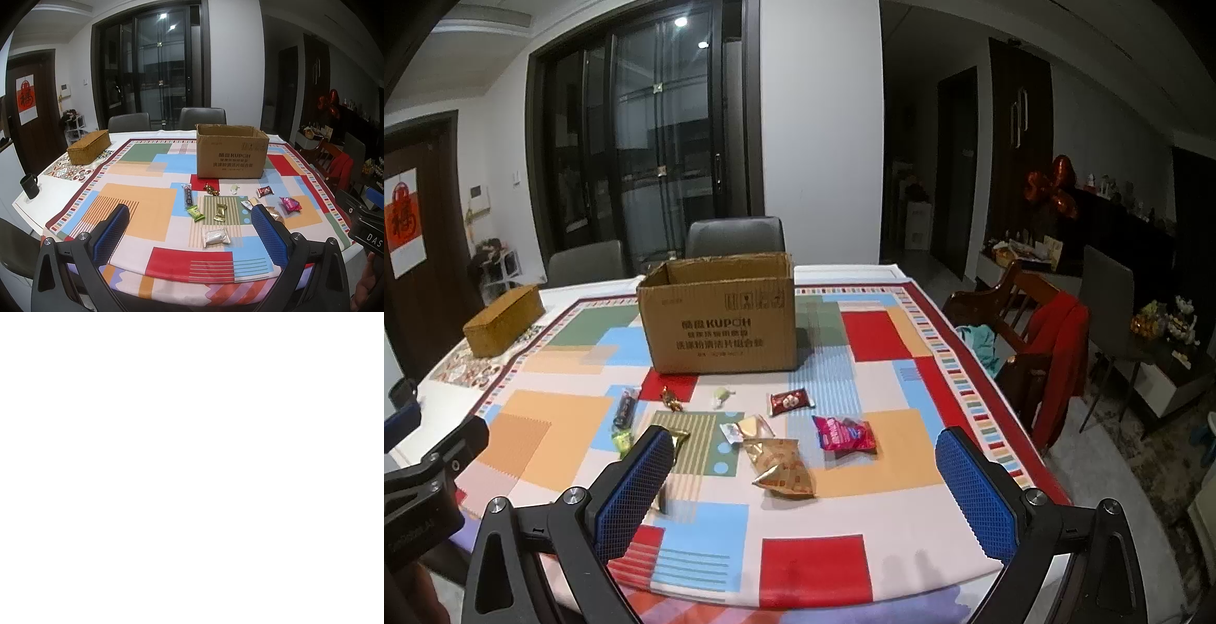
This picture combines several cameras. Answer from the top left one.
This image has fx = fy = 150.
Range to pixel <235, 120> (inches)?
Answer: 62.1 in
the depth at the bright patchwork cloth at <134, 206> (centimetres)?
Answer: 39.8 cm
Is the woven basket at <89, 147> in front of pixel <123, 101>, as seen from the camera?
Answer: Yes
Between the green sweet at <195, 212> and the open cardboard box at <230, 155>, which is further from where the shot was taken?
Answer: The open cardboard box
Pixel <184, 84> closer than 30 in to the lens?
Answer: No
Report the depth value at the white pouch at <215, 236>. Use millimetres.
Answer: 288 mm
